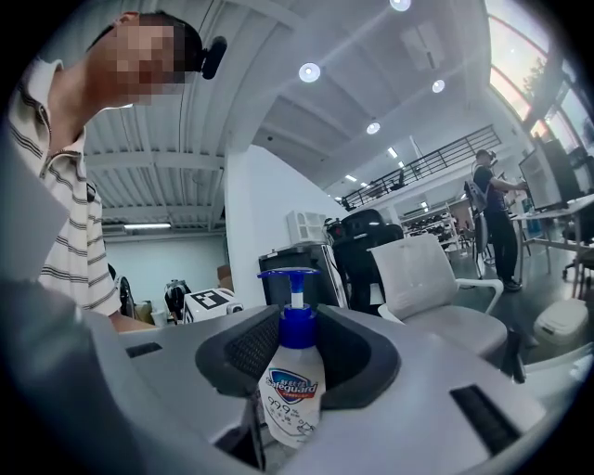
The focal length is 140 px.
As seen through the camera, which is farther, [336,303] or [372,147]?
[372,147]

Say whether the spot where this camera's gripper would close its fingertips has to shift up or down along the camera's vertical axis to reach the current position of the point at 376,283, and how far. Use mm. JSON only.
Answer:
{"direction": "down", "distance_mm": 261}

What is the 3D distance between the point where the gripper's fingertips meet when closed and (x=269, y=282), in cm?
127.0

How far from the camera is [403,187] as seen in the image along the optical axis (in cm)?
423.7

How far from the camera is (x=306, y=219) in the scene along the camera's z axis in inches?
111.69

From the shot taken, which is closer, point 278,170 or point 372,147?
point 278,170

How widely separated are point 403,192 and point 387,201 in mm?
676

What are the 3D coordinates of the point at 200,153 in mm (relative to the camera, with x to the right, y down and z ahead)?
(-1388, -1201, 1586)

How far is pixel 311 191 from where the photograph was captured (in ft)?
11.432

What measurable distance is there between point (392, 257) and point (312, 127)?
5807 millimetres

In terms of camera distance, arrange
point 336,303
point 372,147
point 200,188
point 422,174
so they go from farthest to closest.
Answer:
point 372,147 > point 422,174 > point 200,188 > point 336,303

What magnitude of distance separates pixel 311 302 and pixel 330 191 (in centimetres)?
684.9

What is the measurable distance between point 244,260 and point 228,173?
3.041 ft

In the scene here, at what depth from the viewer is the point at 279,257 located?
1.180 m

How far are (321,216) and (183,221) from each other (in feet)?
12.282

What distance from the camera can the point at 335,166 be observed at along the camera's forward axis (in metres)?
5.936

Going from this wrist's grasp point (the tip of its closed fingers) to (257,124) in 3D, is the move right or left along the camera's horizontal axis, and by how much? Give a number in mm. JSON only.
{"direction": "left", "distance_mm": 407}

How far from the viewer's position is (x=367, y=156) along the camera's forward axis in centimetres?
501.8

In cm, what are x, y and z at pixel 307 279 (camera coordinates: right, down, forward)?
(7.9, 33.1, 108.2)

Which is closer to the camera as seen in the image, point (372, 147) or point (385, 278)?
point (385, 278)

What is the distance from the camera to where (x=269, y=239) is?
242.6 centimetres

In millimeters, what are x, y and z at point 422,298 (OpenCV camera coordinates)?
(684, 331, 583)

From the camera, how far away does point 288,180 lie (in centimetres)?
310.5

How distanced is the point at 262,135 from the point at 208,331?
19.688 feet

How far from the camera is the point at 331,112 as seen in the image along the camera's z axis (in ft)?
13.000

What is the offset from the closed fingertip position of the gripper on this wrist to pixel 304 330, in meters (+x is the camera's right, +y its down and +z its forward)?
(0.012, 0.009, -0.023)

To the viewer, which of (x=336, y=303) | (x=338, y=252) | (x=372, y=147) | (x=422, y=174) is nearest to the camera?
(x=338, y=252)
